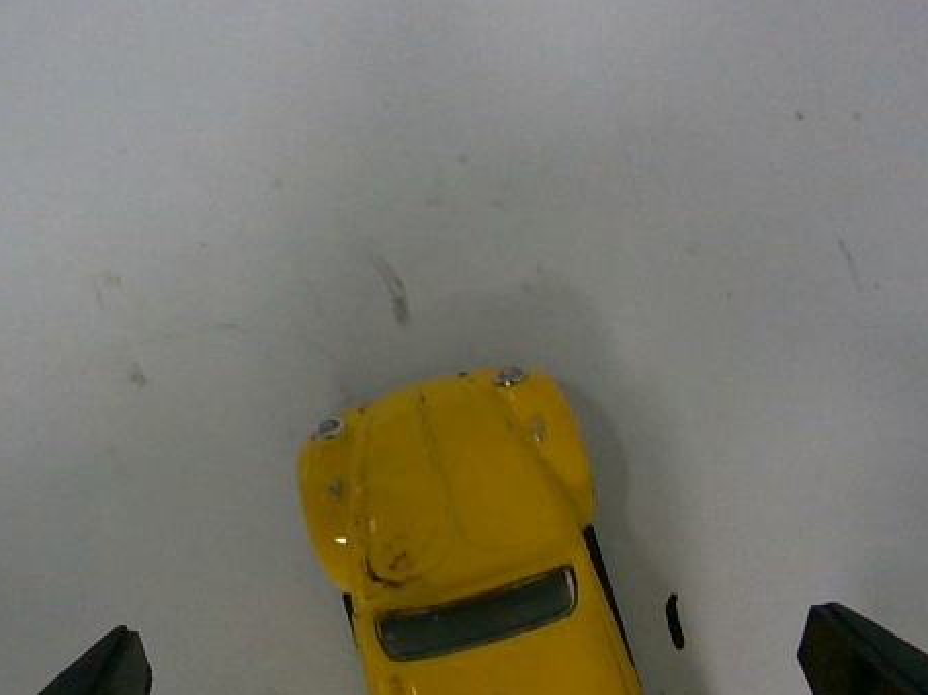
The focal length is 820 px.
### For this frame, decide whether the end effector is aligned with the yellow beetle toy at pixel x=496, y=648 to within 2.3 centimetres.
yep

